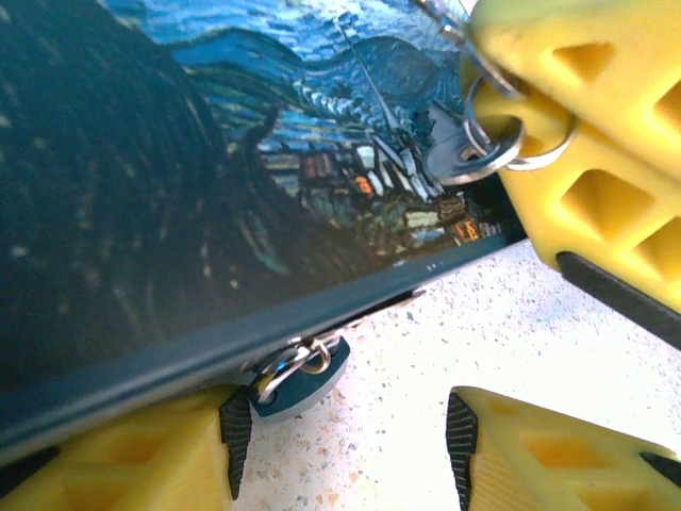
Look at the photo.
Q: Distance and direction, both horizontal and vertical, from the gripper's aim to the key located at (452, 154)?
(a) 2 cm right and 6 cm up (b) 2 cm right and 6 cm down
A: (a)
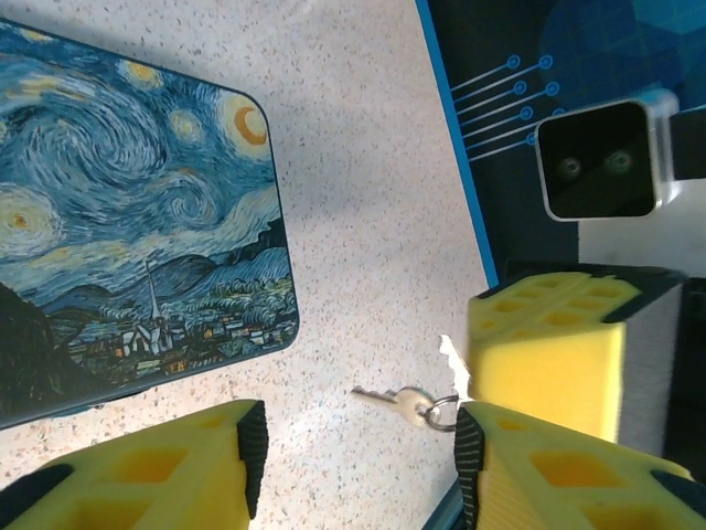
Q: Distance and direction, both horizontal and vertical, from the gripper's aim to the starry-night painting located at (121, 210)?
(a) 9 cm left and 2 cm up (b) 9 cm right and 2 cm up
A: (a)
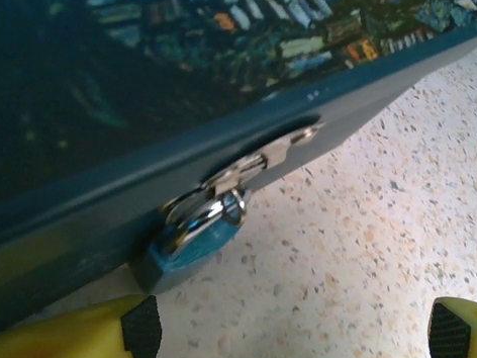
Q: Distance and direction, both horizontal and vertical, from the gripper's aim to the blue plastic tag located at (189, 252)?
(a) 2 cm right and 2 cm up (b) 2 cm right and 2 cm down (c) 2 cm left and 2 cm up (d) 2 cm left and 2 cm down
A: (c)
